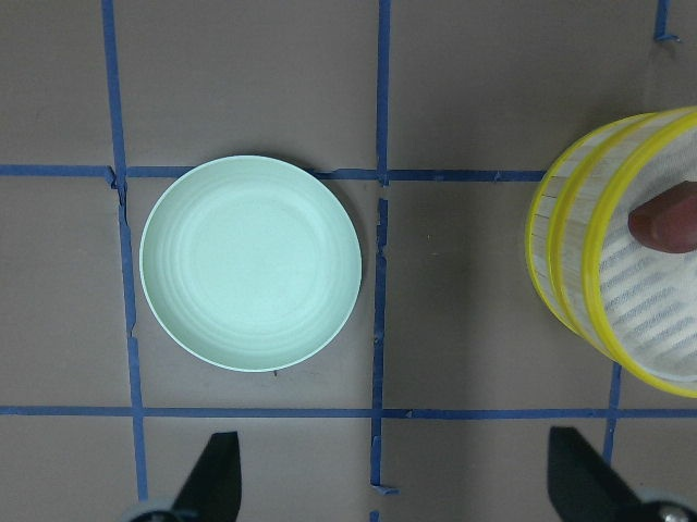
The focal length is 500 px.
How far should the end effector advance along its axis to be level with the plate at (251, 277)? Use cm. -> Approximately 32.7 centimetres.
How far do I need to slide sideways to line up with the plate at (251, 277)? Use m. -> For the plate at (251, 277): 0.111 metres left.
